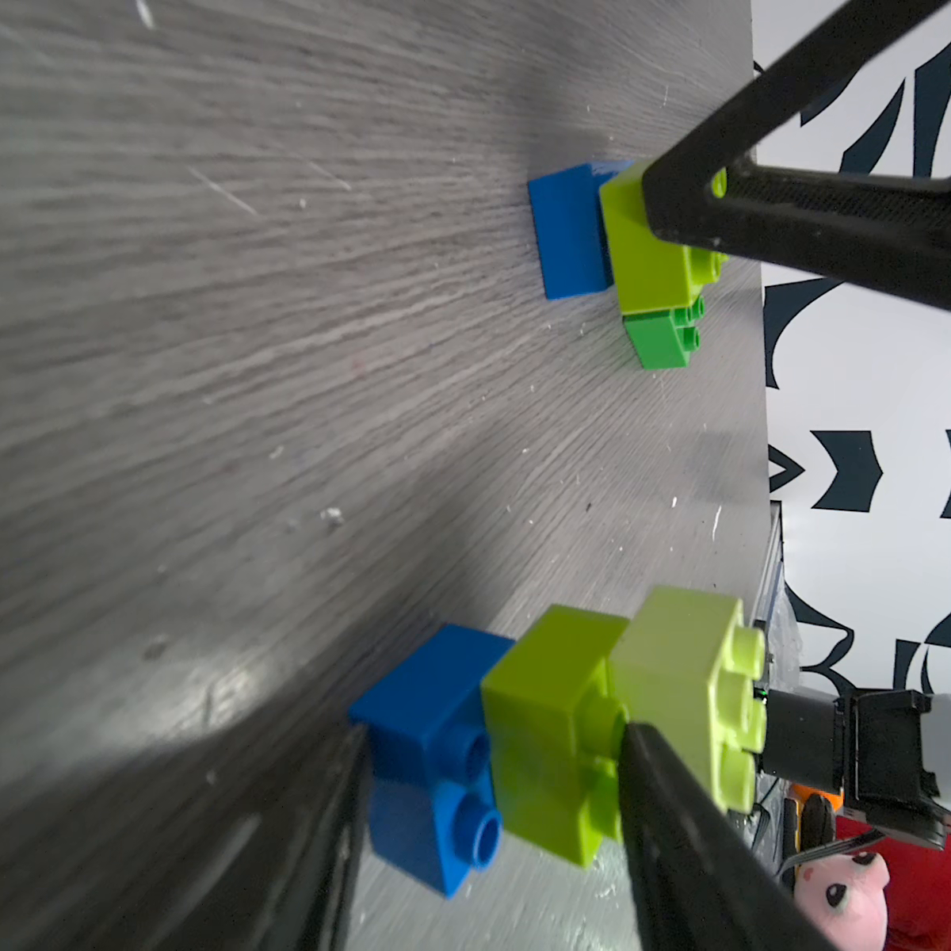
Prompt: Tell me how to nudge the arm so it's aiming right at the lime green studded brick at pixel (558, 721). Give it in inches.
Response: right 0.5 inches, then up 0.8 inches

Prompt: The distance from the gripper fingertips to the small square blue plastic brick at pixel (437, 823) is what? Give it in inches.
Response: around 0.8 inches

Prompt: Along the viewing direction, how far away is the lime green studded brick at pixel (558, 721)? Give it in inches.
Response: around 3.1 inches

